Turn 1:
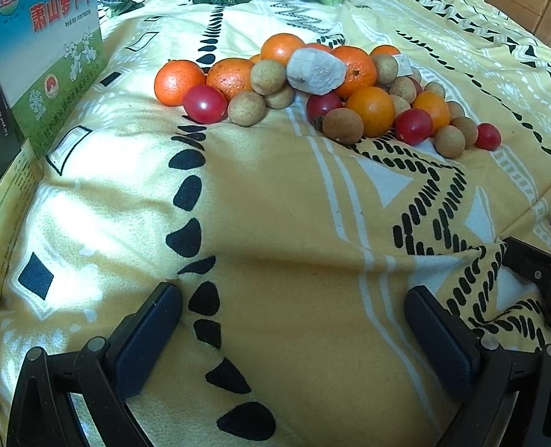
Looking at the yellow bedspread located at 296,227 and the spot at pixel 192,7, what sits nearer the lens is the yellow bedspread located at 296,227.
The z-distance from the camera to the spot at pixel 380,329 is 0.083 metres.
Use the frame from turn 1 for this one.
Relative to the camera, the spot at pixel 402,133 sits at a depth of 0.156 metres.
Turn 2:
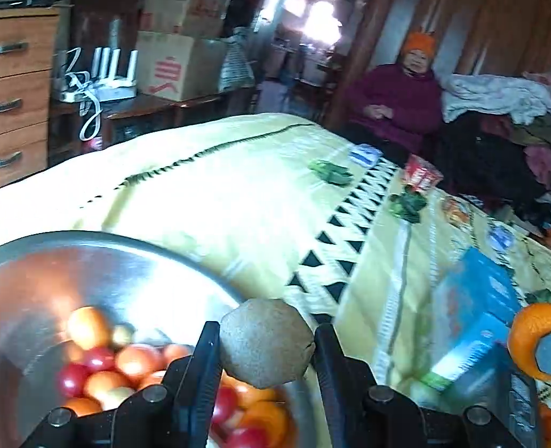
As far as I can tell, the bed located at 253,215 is 0.540 metres from the camera.
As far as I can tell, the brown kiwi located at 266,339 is 0.102 metres from the camera.
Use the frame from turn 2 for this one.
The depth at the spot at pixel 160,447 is 0.058 metres.
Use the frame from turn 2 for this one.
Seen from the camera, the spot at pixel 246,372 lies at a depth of 0.100 metres.
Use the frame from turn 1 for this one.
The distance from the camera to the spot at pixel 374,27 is 0.314 metres.
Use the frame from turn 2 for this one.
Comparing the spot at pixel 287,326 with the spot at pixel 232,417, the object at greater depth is the spot at pixel 232,417.
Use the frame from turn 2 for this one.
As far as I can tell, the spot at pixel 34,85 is 0.739 metres from the camera.
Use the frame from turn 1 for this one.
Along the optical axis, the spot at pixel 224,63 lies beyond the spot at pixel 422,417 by 0.099 metres.
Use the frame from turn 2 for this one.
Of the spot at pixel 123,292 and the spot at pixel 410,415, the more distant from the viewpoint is the spot at pixel 123,292.
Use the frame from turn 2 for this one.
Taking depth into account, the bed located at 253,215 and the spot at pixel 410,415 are 0.484 metres apart.
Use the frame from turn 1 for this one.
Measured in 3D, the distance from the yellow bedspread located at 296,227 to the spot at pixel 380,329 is 0.050 metres.
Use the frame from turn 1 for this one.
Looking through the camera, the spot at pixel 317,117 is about 0.162 metres away.
